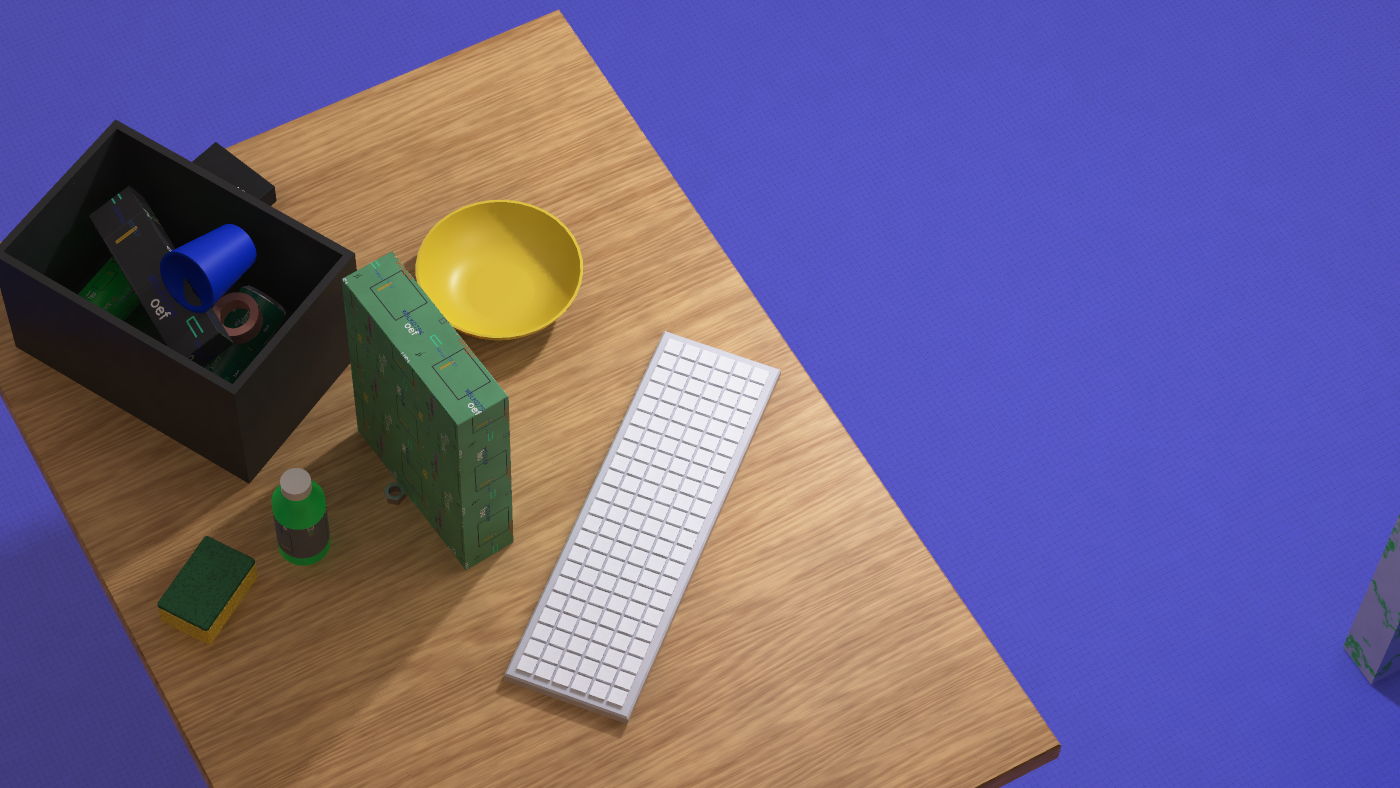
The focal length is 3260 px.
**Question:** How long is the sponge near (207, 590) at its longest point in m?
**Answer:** 0.10

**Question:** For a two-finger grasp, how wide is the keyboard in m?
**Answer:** 0.13

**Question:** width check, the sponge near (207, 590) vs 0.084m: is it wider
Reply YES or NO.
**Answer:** NO

